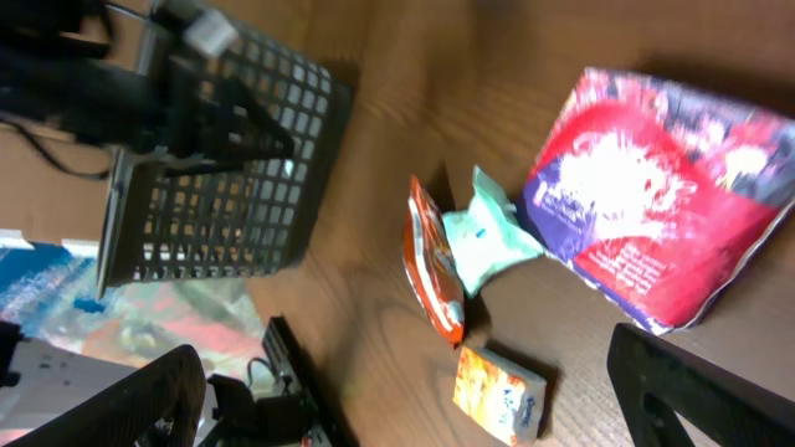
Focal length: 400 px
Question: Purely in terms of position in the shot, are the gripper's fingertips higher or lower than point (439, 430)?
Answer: Higher.

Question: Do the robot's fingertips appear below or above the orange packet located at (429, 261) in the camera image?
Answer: Below.

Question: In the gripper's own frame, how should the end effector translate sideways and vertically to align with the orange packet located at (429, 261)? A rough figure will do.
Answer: 3 centimeters right, 13 centimeters down.

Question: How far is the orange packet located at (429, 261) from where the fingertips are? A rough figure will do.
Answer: 30 centimeters.

